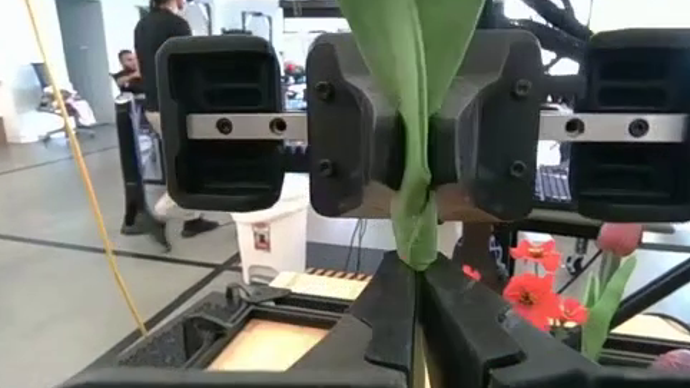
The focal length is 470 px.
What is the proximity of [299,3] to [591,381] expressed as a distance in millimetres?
5756

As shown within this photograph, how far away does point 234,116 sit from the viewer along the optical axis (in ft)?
0.540

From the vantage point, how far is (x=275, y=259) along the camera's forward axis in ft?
8.711

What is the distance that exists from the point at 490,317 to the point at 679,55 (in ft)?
0.393

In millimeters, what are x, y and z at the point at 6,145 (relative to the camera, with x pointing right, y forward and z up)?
(-3881, 5561, 557)

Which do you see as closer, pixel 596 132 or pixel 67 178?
pixel 596 132

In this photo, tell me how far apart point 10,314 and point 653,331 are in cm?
292.2

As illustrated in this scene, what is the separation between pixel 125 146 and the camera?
3.475 m

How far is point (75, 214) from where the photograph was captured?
3938 millimetres

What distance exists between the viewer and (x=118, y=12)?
543.3 centimetres

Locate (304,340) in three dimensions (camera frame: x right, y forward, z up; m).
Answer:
(-0.064, 0.741, -0.233)

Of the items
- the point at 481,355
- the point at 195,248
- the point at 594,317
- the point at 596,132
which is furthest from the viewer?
the point at 195,248

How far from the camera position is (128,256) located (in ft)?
10.669

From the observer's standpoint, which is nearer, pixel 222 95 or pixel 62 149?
pixel 222 95

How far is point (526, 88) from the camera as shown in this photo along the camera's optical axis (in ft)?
0.437

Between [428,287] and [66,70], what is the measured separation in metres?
6.281

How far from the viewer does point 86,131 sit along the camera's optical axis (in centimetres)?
548.7

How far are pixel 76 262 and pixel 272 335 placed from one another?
2.874 m

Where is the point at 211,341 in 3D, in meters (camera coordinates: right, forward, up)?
(-0.205, 0.724, -0.227)

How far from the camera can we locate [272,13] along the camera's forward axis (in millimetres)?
5564

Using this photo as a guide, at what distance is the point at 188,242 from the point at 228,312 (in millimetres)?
2841

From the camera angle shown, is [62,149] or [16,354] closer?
[16,354]

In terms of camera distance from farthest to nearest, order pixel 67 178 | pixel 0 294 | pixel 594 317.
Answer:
pixel 67 178 → pixel 0 294 → pixel 594 317
